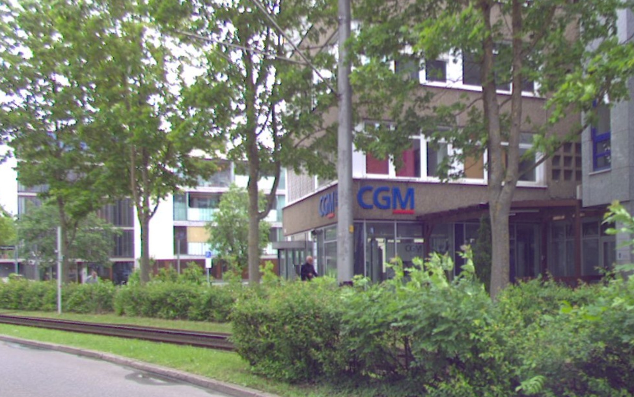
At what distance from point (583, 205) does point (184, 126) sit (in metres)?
13.6

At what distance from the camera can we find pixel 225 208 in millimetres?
48610

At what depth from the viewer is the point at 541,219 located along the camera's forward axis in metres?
19.5

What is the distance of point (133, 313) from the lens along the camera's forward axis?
21862 millimetres

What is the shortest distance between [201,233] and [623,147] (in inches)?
1660

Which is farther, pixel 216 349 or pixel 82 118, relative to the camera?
pixel 82 118

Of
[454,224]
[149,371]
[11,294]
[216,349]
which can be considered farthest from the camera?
[11,294]

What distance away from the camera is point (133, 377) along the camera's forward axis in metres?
10.7

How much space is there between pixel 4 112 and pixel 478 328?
2631 centimetres

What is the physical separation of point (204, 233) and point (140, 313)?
26366mm

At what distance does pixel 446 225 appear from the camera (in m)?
20.6

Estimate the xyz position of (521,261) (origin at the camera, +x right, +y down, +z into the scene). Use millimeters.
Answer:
(7791, 2320, 23946)

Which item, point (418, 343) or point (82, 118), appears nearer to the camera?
point (418, 343)

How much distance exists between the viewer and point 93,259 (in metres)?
50.5

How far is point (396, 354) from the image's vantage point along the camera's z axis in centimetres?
673

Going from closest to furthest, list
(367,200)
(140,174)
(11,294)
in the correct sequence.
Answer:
(367,200) → (140,174) → (11,294)

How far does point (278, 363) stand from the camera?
8.88 meters

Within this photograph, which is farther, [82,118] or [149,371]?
[82,118]

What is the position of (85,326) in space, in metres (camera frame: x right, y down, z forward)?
(-7.34, 4.05, 22.10)

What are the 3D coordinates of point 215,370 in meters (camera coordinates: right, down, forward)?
(-1.49, 2.50, 9.90)

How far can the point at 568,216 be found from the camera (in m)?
18.2

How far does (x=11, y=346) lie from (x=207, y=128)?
304 inches

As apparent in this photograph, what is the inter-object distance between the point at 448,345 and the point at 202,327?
43.2ft
